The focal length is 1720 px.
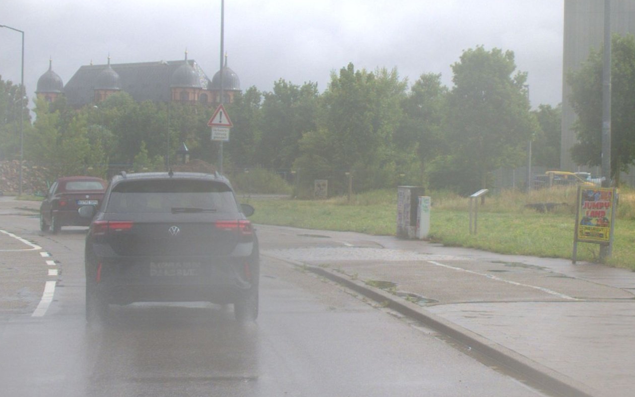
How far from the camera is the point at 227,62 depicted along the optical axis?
5617cm

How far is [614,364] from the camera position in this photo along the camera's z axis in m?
13.1

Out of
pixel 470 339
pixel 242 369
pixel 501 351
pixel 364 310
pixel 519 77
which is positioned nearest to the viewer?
pixel 501 351

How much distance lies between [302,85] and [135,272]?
39.8 m

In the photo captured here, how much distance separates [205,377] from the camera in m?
16.5

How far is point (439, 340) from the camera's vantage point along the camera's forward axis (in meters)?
16.0

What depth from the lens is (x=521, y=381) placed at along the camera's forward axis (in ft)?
42.6

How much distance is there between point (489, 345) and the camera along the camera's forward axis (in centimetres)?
1504

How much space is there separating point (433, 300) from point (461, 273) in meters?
4.93

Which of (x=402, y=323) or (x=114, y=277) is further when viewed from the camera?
(x=402, y=323)

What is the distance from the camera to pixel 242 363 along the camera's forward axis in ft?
54.2

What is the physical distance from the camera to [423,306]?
61.8 feet

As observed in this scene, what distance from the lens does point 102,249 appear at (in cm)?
1649

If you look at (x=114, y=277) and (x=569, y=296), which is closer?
(x=114, y=277)

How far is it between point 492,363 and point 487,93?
196 ft

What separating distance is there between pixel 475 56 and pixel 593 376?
60676 millimetres

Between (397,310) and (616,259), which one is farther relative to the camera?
(616,259)

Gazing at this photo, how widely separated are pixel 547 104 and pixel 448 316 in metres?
56.6

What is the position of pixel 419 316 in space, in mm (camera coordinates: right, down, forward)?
(1109, 1265, 18630)

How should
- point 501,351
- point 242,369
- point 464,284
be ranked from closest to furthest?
point 501,351
point 242,369
point 464,284

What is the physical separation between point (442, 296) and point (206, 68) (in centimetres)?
3677

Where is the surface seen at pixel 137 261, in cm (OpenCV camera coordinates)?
(-173, 59, 1651)

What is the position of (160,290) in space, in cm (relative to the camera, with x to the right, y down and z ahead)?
(-151, 87, 1645)
